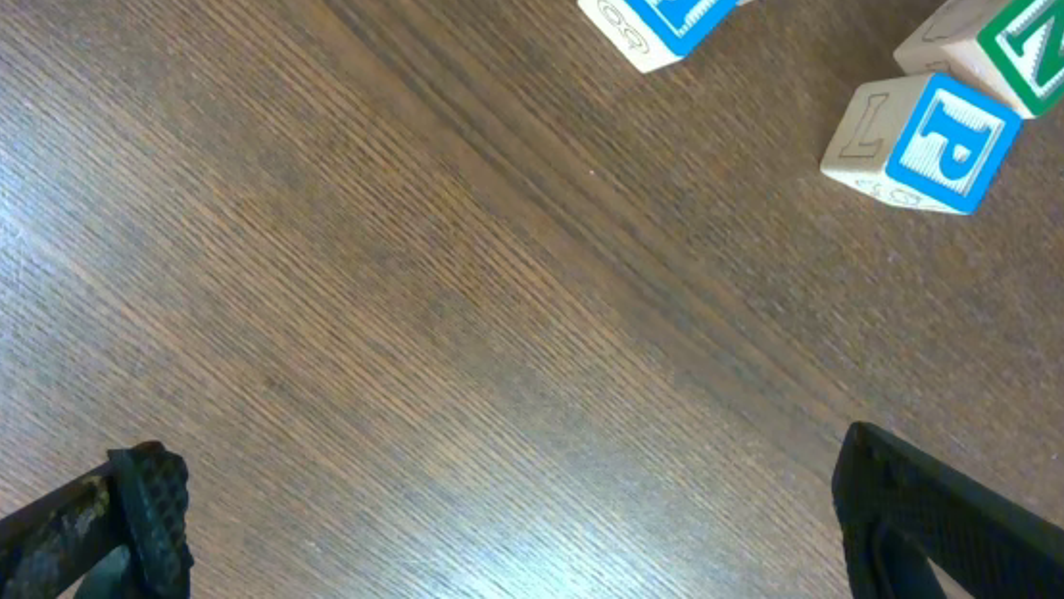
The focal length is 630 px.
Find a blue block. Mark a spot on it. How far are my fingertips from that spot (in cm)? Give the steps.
Where the fingertips would meet: pixel (485, 476), depth ~ 9.5 cm
Blue block: pixel (961, 129), depth ~ 16.6 cm
Forward = object depth - fingertip depth = 16.6 - 9.5 = 7.1 cm
Right of the fingertips ~ 12.8 cm
Down from the fingertips ~ -6.8 cm
Straight-line distance = sqrt(forward**2 + right**2 + down**2) = sqrt(7.1**2 + 12.8**2 + (-6.8)**2) = 16.1 cm
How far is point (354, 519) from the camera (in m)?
0.206
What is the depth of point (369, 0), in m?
0.180
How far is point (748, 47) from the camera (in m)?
0.189
